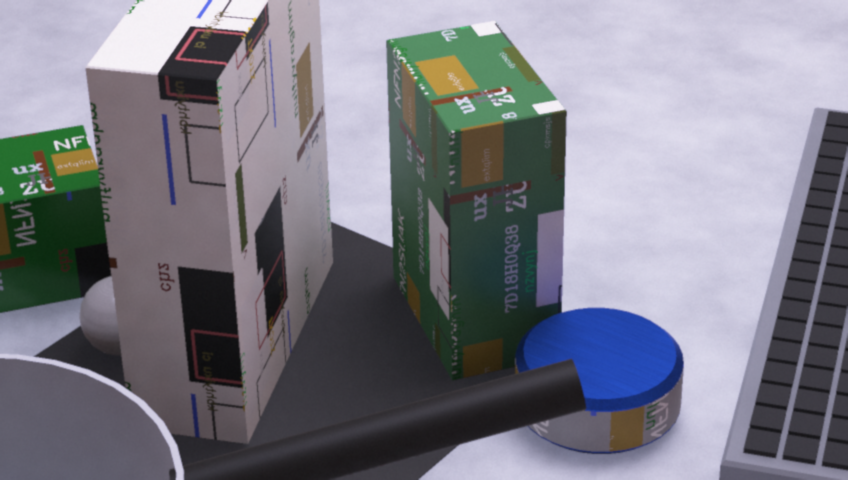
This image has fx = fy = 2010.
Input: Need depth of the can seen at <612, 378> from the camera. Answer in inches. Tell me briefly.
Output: I'd estimate 39.3 inches.
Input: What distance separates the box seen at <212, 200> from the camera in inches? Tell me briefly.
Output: Close to 36.8 inches.
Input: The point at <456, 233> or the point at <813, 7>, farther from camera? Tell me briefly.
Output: I think the point at <813, 7>.
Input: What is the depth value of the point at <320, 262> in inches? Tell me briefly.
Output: It's roughly 44.1 inches from the lens.
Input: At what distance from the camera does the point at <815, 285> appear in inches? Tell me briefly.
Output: It's roughly 43.3 inches from the lens.
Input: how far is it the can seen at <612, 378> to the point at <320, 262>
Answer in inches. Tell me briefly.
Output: It comes to 8.0 inches.
